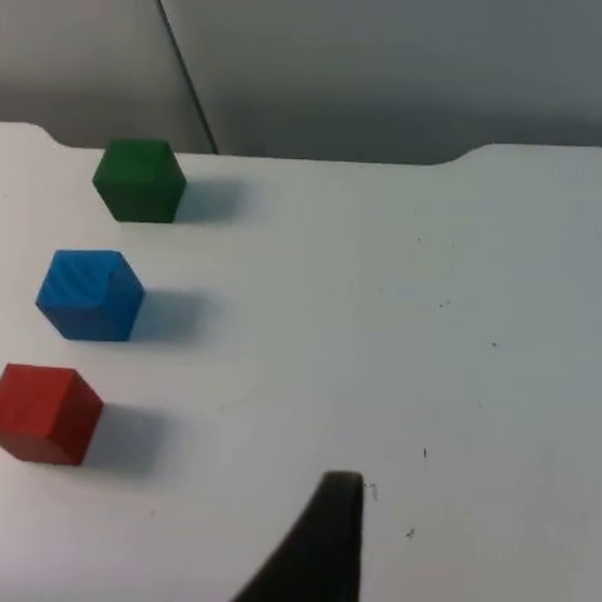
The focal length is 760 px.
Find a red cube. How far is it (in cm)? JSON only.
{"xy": [47, 410], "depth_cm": 49.5}
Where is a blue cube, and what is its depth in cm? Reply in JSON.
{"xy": [90, 291], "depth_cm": 54.6}
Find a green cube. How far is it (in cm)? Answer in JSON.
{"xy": [138, 178], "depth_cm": 60.7}
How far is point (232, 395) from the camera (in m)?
0.55
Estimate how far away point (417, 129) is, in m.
0.72
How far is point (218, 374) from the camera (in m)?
0.56
